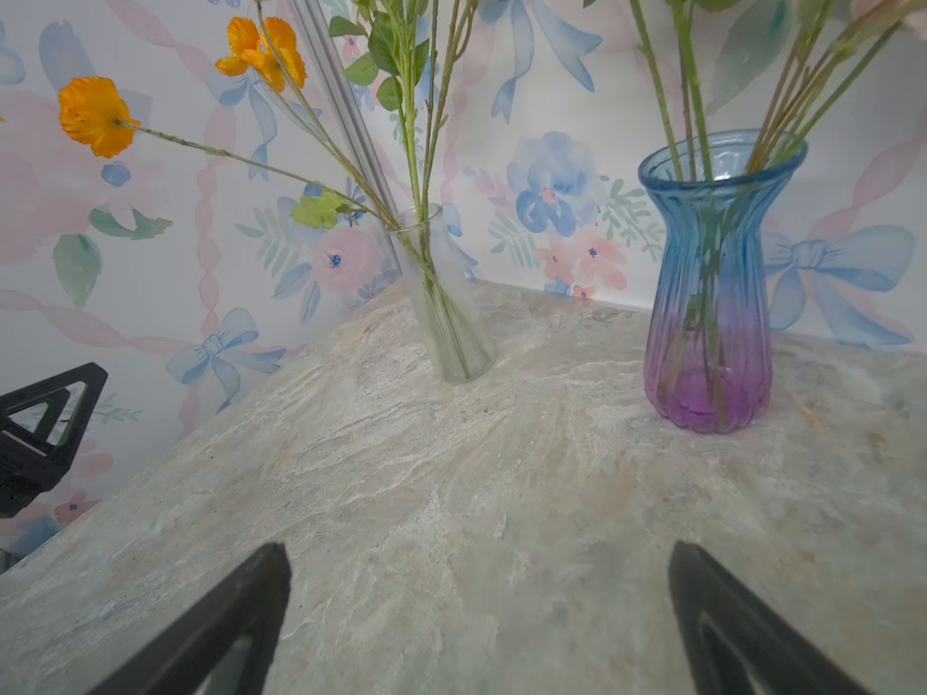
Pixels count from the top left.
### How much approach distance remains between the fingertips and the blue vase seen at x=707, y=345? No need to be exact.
Roughly 0.24 m.

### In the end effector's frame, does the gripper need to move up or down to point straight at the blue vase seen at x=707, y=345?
Down.

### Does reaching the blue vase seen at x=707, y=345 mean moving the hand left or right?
Right.

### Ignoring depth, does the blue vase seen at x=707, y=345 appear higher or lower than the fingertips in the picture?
Higher.

